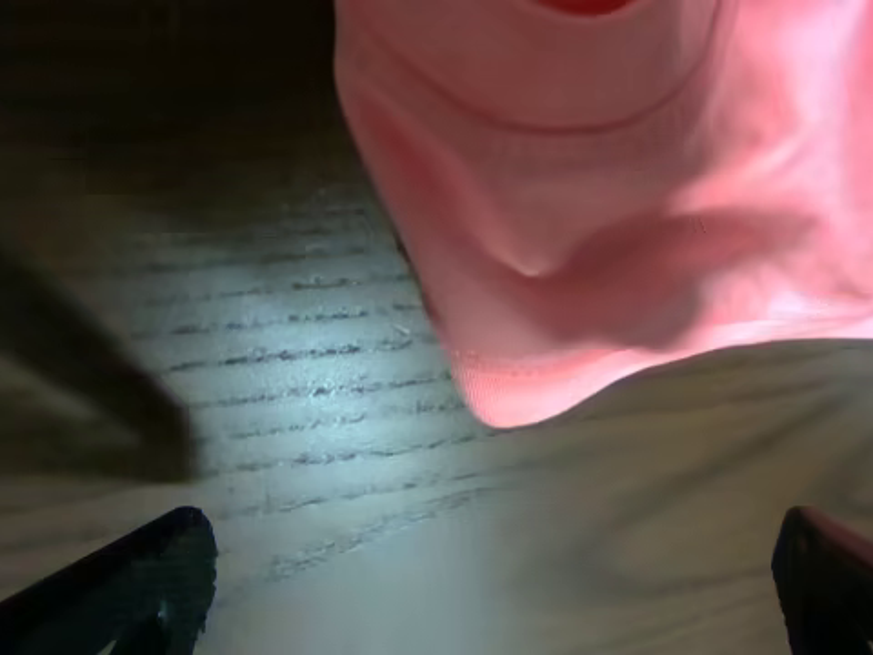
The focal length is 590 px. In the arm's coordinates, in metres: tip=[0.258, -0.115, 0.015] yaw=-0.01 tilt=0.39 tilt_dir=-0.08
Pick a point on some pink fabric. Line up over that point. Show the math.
Pink fabric: pixel (688, 175)
Spot straight below the gripper: (426, 435)
Gap right in the image: about 0.050 m
Gap up in the image: about 0.049 m
Image right, in the arm's axes = (cos(yaw), sin(yaw)) = (cos(-0.01), sin(-0.01)) = (1.000, -0.010)
Image up, in the arm's axes = (-sin(yaw), cos(yaw)) = (0.010, 1.000)
Move = gap right * image right + gap up * image up = 0.050 * (1.000, -0.010) + 0.049 * (0.010, 1.000) = (0.050, 0.049) m
Target = tip + move = (0.258, -0.115) + (0.050, 0.049) = (0.308, -0.066) m
Distance to move = sqrt(0.050^2 + 0.049^2) = 0.070 m
Lined up before the move (within 0.02 m)? 0.070 >= 0.02, so no
